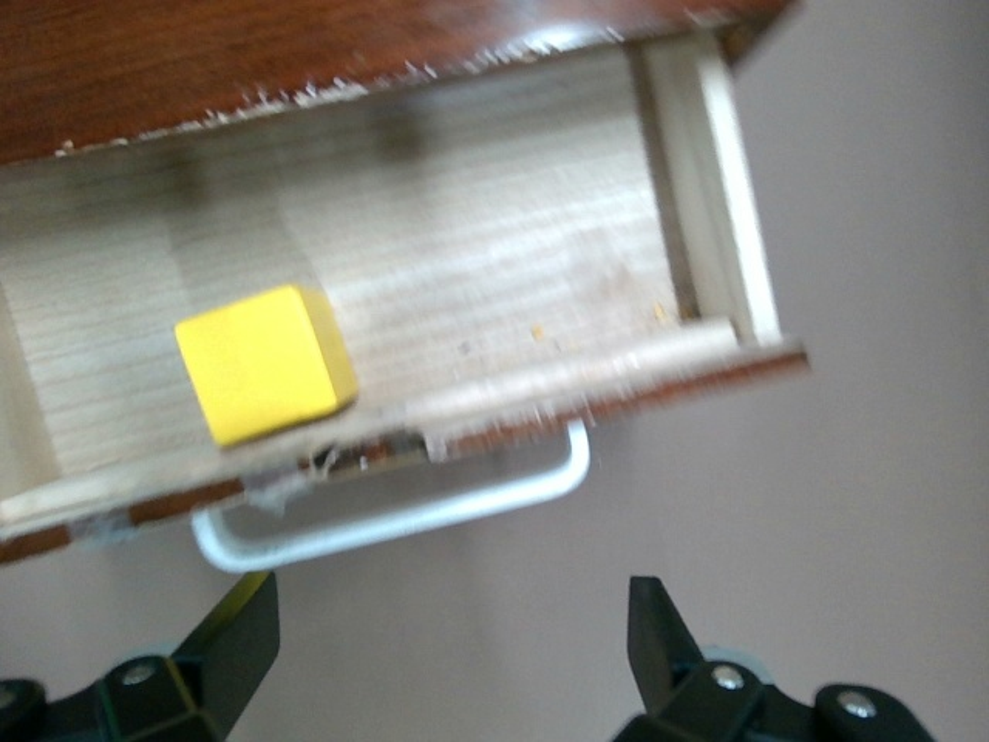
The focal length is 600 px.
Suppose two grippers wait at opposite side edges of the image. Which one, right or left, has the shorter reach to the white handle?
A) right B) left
B)
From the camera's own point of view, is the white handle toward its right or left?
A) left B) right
A)
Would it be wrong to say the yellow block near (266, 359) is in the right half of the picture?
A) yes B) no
A)
